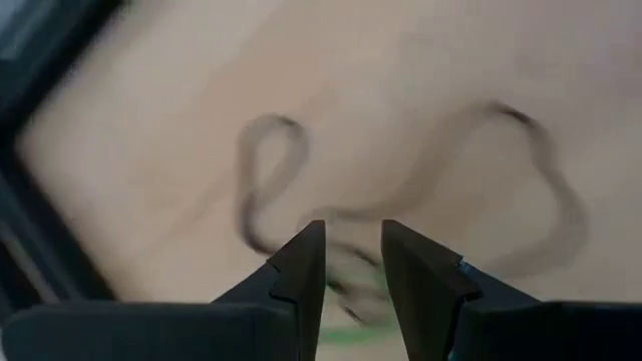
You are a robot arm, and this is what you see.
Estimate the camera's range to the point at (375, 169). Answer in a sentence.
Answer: The point at (375, 169) sits 6.3 inches from the camera.
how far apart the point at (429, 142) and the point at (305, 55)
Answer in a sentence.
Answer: The real-world distance between the point at (429, 142) and the point at (305, 55) is approximately 2.9 inches.
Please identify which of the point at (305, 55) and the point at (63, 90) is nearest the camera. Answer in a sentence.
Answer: When the point at (305, 55) and the point at (63, 90) are compared by distance to the camera, the closer is the point at (305, 55).
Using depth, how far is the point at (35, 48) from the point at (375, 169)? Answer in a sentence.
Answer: The point at (35, 48) and the point at (375, 169) are 8.1 inches apart.
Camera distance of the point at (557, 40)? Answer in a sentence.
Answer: The point at (557, 40) has a depth from the camera of 5.3 inches.
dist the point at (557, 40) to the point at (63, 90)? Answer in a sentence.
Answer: distance from the point at (557, 40) to the point at (63, 90) is roughly 10.6 inches
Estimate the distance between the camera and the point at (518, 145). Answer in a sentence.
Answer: The point at (518, 145) sits 5.6 inches from the camera.
